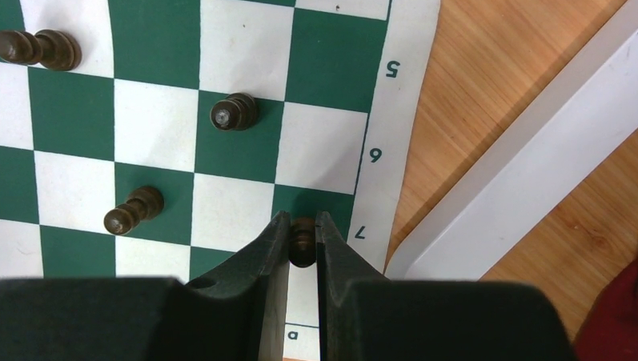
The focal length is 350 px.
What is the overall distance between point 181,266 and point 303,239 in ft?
0.229

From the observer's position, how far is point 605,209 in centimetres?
15.9

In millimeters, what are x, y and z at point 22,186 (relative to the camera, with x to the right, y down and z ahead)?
(-139, 3, 160)

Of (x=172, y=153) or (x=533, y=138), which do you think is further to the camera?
(x=172, y=153)

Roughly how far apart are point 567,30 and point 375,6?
0.079 meters

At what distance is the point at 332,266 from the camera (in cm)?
8.5

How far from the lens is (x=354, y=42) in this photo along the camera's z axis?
13.9 cm

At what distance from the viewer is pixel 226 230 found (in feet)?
0.537

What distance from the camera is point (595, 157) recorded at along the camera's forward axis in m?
0.132

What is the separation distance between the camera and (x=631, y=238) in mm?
162

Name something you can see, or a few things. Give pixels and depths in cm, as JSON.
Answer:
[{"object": "board", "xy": [246, 45], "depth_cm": 14.0}]

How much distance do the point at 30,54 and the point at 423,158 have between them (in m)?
0.158

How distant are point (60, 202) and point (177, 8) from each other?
0.349ft

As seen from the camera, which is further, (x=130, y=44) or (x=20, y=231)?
(x=20, y=231)

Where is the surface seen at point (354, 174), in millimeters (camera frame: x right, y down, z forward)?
(16, -3, 155)

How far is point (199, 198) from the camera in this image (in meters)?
0.159

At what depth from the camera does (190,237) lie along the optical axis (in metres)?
0.165
